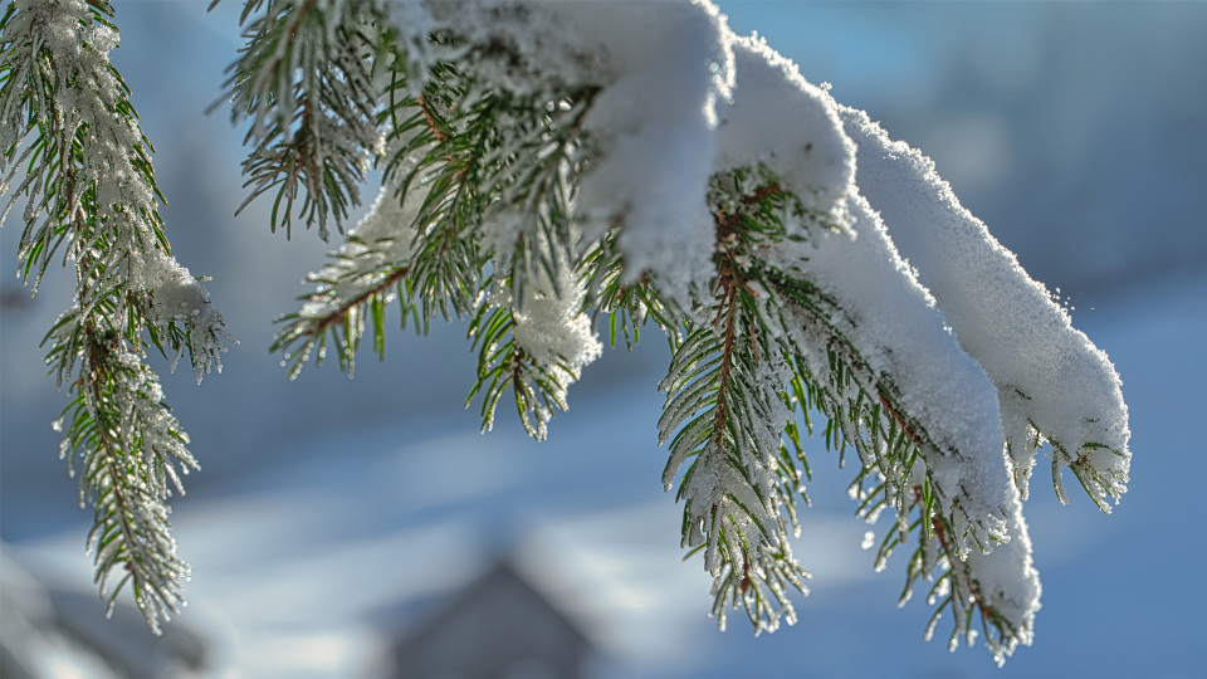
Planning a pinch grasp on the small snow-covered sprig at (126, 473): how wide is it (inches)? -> About 1.4 in across.
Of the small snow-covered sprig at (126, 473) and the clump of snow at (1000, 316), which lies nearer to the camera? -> Closer: the clump of snow
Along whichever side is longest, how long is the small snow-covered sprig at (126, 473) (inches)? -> Looks like 3.6 in.
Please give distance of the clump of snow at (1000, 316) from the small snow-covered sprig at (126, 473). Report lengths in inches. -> Best guess: 9.8 in.
